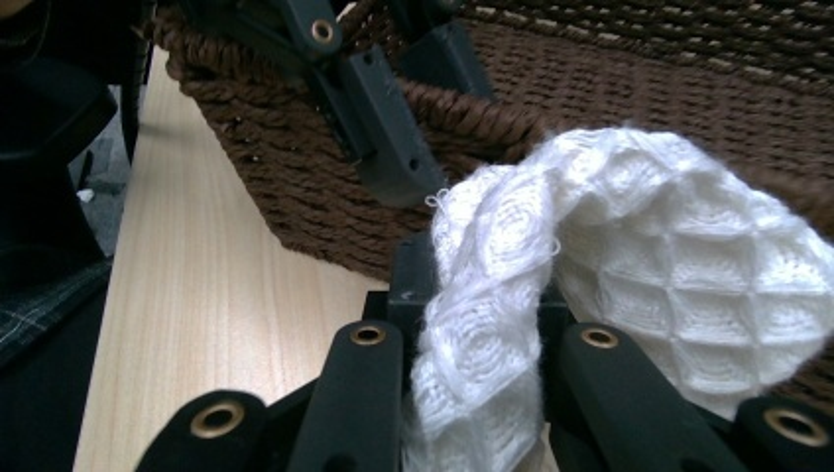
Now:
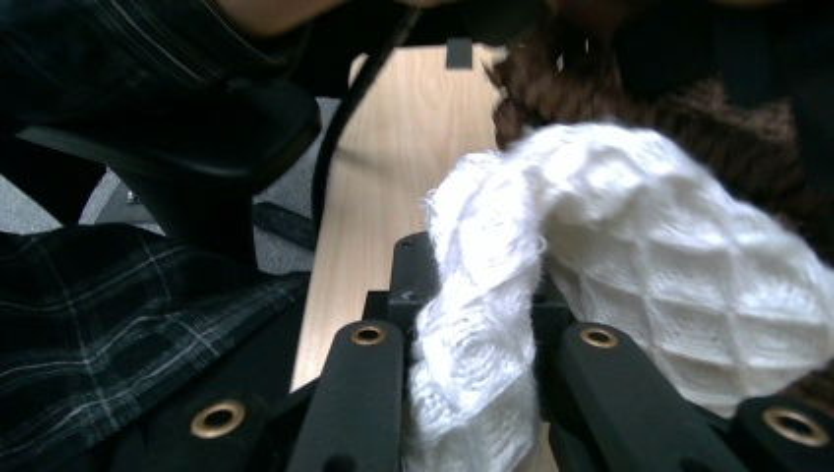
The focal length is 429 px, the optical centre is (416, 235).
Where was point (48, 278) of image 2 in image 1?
out of view
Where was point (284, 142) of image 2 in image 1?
[69, 122]
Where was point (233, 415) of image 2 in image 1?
on the gripper
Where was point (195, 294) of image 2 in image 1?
[19, 284]
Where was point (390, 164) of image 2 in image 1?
[192, 131]
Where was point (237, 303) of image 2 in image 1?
[63, 283]
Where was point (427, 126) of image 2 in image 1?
hidden
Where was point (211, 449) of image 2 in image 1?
on the gripper
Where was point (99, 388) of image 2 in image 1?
out of view
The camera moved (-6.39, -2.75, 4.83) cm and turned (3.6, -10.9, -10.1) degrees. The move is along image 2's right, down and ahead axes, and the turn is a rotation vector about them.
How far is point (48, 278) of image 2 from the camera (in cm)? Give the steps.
Same point in image 1: out of view, so can't triangulate
Estimated depth ≈ 26.0 cm
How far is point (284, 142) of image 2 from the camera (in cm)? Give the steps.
Same point in image 1: (69, 122)
Lens distortion: small
With the camera's turn undone = (69, 122) rotated by (-3.6, 10.9, 10.1) degrees = (210, 117)
Parallax in x = 210 - 284 = -74 px
Pixels from centre = 210 - 416 = -206 px
Depth = (focal length · move right - pixels from centre · move ahead) / parallax = (429 · (-6.39) - (-206) · 4.83) / (-74) = (-2741.31 - (-994.98)) / (-74) = -1746.33 / (-74) = 23.6 cm
